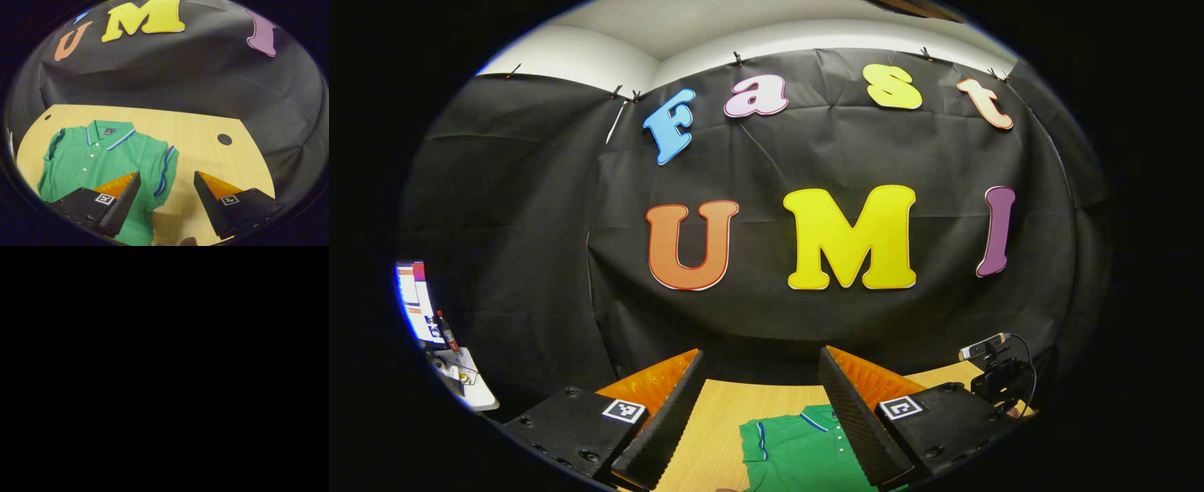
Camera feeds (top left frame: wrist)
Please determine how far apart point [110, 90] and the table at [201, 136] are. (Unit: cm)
42.8
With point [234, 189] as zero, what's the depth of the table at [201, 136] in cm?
24.4
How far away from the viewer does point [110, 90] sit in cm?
42.4
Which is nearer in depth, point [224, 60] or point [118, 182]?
point [118, 182]
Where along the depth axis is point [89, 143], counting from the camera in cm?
25.4
